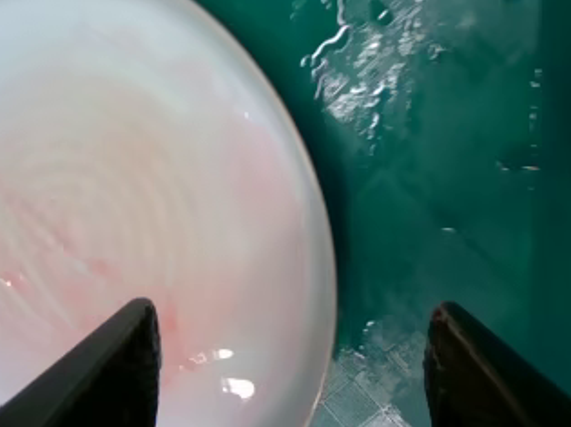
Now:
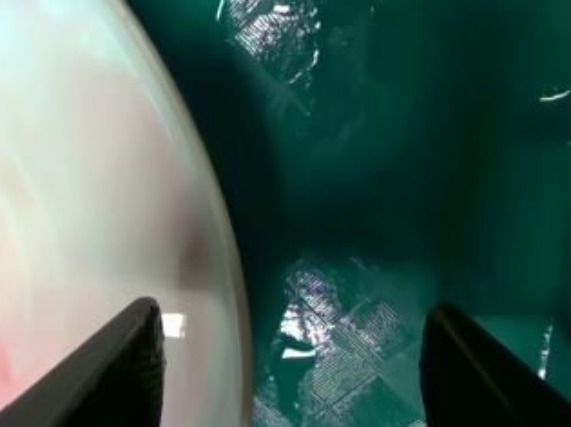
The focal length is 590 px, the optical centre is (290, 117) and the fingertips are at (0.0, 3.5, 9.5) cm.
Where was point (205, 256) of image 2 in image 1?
[307, 241]
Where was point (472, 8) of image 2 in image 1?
[468, 91]
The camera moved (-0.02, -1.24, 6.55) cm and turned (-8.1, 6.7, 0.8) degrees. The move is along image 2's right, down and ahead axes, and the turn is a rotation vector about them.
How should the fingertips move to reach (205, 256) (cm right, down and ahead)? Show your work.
In image 1: (307, 241)
Lens distortion: small
With the camera's turn undone = (307, 241) rotated by (8.1, -6.7, -0.8) degrees = (239, 156)
Parallax in y = 156 - 256 = -100 px
Pixels from centre = 156 - 117 = 39 px
Depth = (focal length * move down - pixels from centre * move ahead) / parallax = (590 * (-1.24) - 39 * 6.55) / (-100) = (-731.6 - 255.45) / (-100) = -987.05 / (-100) = 9.9 cm
Right of the camera = (x - centre x) * depth / focal length = (205 - 290) * 9.9 / 590 = -1.4 cm
Down from the camera = (y - centre y) * depth / focal length = (256 - 117) * 9.9 / 590 = 2.3 cm
From the fingertips = (right, down, depth) - fingertips = (-1.4, 2.3, 9.9) - (0.0, 3.5, 9.5) = (-1.4, -1.2, 0.4) cm
Between the fingers? maybe
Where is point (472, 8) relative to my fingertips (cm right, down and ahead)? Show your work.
In image 1: (468, 91)
Lens distortion: small
With the camera's turn undone = (468, 91) rotated by (8.1, -6.7, -0.8) degrees = (396, 6)
Parallax in x = 396 - 472 = -76 px
Pixels from centre = 396 - 290 = 106 px
Depth = (focal length * move right - pixels from centre * move ahead) / parallax = (590 * (-0.02) - 106 * 6.55) / (-76) = (-11.8 - 694.3) / (-76) = -706.1 / (-76) = 9.3 cm
Right of the camera = (x - centre x) * depth / focal length = (472 - 290) * 9.3 / 590 = 2.9 cm
Down from the camera = (y - centre y) * depth / focal length = (8 - 117) * 9.3 / 590 = -1.7 cm
From the fingertips = (right, down, depth) - fingertips = (2.9, -1.7, 9.3) - (0.0, 3.5, 9.5) = (2.9, -5.2, -0.2) cm
Between the fingers? no
